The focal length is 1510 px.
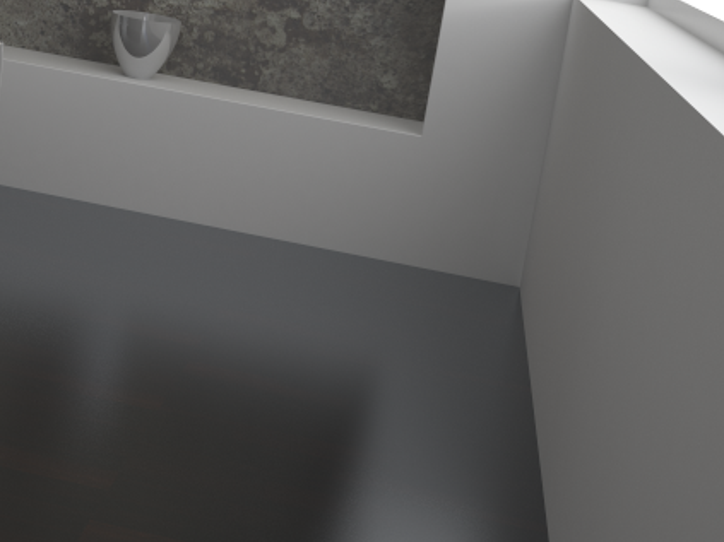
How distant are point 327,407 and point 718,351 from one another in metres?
1.70

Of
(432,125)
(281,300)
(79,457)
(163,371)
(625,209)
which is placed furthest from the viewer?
(432,125)

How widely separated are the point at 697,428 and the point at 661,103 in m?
0.74

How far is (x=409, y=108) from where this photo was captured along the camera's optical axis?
470 cm

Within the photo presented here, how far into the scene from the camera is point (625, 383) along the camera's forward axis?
7.22 ft

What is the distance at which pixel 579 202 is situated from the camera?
10.6 feet

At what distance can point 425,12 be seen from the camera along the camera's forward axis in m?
4.63

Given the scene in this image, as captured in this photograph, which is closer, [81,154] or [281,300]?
[281,300]

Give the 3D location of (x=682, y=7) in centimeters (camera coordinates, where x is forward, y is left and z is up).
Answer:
(363, -77, 63)

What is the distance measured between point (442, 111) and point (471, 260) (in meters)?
0.45

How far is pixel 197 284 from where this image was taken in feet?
12.9

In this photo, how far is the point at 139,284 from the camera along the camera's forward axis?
3.83 meters

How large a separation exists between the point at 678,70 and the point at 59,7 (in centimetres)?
273

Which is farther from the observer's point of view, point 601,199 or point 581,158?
point 581,158

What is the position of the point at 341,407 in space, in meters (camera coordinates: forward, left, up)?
(3.25, 0.05, -0.28)

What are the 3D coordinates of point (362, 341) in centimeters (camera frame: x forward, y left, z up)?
(373, 0, -16)

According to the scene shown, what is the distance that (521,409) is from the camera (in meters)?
3.46

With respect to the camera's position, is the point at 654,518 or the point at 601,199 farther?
the point at 601,199

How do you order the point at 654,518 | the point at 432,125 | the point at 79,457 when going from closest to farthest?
1. the point at 654,518
2. the point at 79,457
3. the point at 432,125

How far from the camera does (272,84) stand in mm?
4714

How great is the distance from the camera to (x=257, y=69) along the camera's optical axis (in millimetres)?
4709

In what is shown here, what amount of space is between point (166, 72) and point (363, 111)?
639 millimetres

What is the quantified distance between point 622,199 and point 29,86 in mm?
2451
